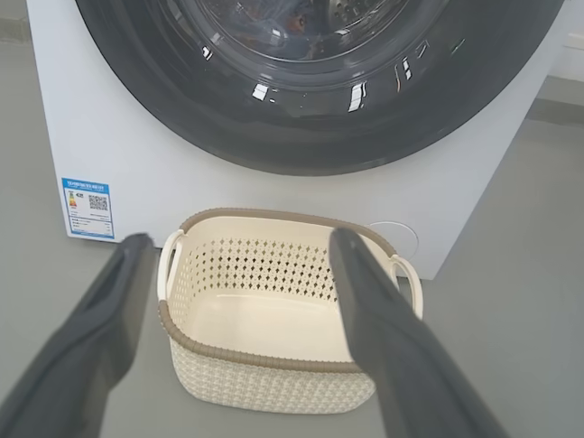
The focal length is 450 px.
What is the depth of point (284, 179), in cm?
58.4
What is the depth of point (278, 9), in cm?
49.3
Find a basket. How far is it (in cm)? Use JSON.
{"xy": [264, 386], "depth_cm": 44.4}
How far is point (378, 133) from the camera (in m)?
0.486
